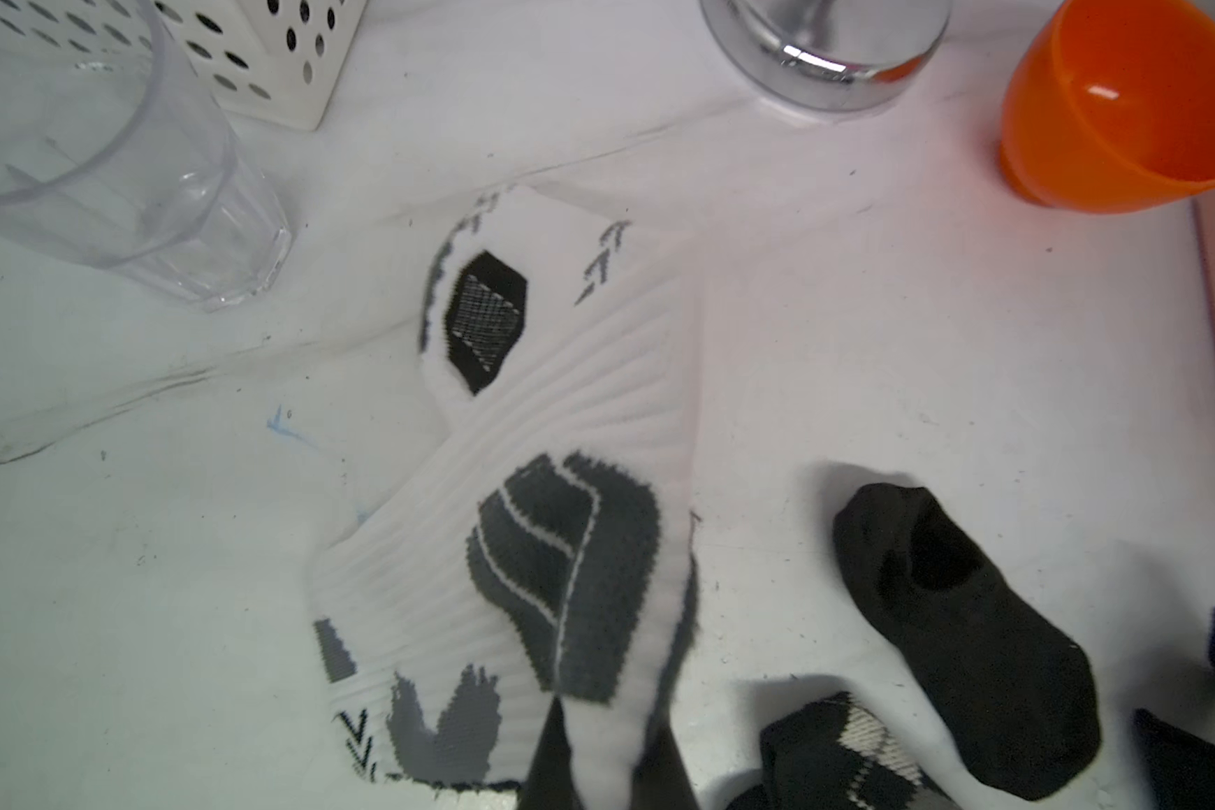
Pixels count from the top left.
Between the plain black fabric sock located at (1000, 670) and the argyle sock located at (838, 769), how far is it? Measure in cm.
9.0 cm

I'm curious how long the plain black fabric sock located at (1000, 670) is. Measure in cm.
15.0 cm

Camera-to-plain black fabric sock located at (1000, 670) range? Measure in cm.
20.9 cm

